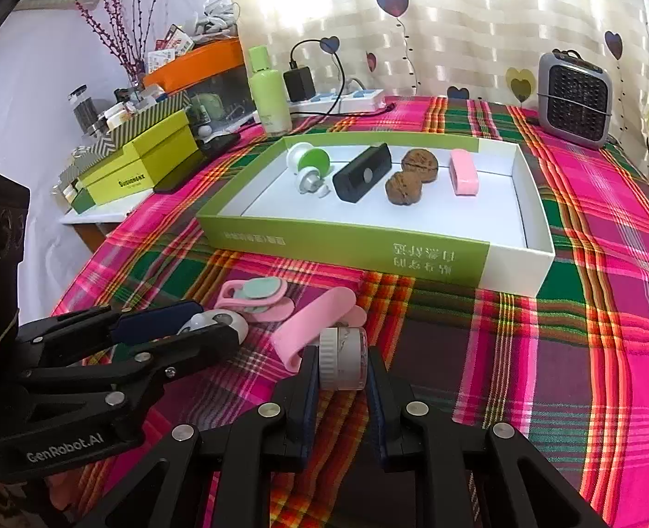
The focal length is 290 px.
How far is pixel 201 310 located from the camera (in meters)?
0.16

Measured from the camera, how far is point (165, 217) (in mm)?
310

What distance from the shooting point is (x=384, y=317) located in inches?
5.82

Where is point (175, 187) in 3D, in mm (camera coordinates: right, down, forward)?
(-214, -112, 358)

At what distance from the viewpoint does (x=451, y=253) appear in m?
0.14

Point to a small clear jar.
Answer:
(343, 359)

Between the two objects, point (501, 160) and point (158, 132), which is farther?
point (158, 132)

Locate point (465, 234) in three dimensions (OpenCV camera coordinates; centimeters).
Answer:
(9.6, -2.1, 17.6)

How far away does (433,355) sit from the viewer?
0.413ft

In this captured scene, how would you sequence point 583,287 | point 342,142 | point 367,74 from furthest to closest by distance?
point 367,74 > point 342,142 > point 583,287

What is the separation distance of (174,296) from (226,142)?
0.31m

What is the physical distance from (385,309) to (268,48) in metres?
0.68

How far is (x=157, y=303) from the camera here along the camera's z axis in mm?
202

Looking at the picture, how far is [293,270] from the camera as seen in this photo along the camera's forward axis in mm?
189

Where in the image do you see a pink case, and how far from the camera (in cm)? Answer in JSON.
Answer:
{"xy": [311, 327], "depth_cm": 12.9}

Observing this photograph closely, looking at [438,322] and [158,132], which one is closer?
[438,322]

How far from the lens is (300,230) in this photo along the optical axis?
0.556 feet

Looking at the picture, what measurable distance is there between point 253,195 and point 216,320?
157 mm

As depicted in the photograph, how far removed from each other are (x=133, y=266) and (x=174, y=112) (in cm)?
38.5

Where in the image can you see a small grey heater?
(574, 97)
